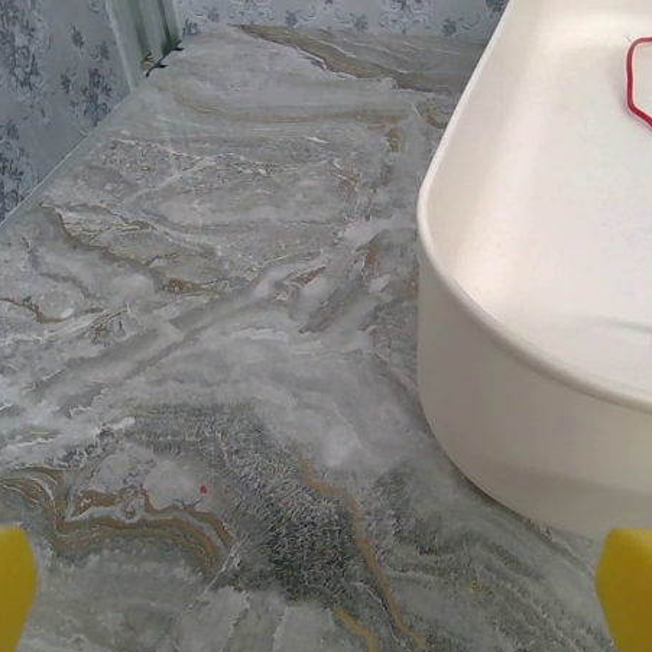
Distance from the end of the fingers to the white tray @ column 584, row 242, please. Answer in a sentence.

The gap from the gripper tips to the white tray @ column 584, row 242 is around 19.4 cm.

